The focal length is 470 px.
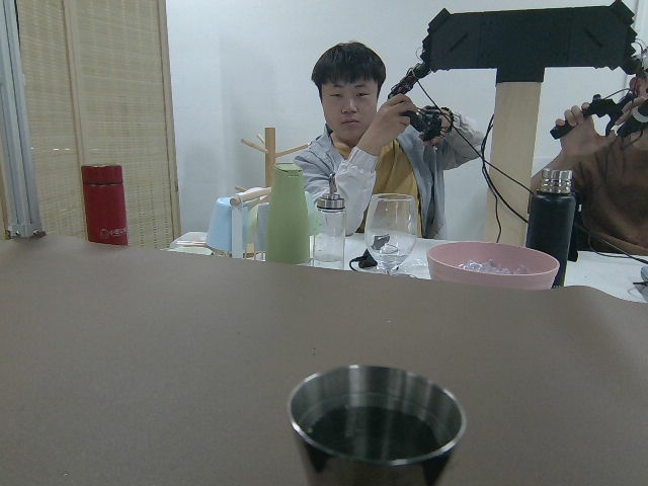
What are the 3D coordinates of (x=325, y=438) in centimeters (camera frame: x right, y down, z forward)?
(0.0, 5.8, 14.1)

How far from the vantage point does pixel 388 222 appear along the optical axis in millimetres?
681

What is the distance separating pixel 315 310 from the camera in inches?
19.70

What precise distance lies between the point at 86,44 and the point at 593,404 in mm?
1740

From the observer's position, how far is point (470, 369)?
382mm

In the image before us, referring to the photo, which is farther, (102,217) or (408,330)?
(102,217)

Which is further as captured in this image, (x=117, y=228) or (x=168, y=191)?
(x=168, y=191)

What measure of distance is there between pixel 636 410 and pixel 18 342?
1.637 feet

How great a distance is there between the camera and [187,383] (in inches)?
13.99

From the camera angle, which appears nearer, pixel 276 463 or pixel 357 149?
pixel 276 463

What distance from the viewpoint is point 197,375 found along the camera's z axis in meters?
0.367

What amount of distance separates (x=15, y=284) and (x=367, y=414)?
0.569 m

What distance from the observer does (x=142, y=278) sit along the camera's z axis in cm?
59.4

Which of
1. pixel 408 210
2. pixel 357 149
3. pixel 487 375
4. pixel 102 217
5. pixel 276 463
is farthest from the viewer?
pixel 357 149

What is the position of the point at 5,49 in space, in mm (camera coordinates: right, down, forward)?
(-469, -289, 686)

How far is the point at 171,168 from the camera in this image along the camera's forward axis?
199.9cm

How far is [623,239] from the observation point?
1.454 meters

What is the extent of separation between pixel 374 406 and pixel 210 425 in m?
0.194

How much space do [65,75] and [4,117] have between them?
90.7cm

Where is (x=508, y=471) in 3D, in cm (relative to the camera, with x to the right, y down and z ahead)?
(10.5, 12.9, 26.8)

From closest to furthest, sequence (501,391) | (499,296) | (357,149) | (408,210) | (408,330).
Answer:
(501,391) < (408,330) < (499,296) < (408,210) < (357,149)

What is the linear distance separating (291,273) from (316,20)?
7.223 feet

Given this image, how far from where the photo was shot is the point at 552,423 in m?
0.312
